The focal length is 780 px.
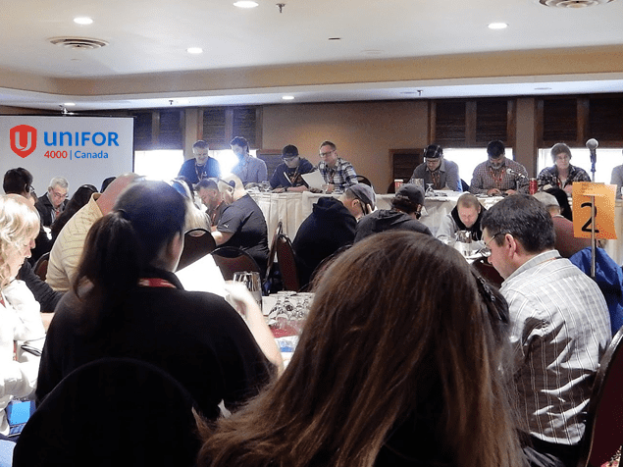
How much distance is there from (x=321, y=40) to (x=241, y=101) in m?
3.56

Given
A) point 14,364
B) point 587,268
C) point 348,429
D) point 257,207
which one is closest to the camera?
point 348,429

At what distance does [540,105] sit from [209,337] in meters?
10.6

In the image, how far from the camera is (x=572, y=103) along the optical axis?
11.2m

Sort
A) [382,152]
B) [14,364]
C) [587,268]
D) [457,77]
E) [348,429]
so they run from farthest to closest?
[382,152]
[457,77]
[587,268]
[14,364]
[348,429]

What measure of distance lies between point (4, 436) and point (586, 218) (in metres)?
2.88

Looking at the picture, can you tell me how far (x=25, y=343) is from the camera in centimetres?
237

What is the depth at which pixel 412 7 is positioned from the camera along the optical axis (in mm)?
7001

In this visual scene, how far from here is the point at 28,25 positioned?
7875 mm

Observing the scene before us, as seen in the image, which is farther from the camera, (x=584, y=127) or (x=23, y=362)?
(x=584, y=127)

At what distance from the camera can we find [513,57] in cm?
952

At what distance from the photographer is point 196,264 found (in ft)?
7.93

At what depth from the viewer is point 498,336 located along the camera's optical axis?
1001mm

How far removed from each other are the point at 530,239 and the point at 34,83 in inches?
408

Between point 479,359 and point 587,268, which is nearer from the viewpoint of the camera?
point 479,359

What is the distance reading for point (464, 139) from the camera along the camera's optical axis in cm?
1167

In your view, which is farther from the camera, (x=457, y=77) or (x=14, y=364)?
(x=457, y=77)

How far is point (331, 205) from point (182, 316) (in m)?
4.16

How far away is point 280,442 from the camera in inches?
35.1

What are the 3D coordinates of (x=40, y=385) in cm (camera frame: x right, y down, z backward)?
(-58, 32, -164)

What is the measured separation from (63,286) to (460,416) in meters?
2.80

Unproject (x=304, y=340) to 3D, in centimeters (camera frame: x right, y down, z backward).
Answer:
(-1, 13, -93)

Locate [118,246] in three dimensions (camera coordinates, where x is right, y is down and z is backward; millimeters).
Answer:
(-400, 27, -1601)
